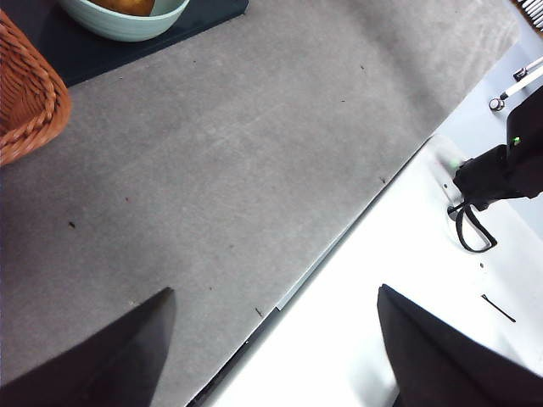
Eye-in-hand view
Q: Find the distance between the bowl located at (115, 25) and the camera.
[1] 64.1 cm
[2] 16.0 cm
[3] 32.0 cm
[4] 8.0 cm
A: 3
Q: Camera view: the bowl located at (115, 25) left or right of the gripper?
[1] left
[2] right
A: 1
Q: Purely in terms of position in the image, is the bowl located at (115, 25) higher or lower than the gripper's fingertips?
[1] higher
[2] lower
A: 1
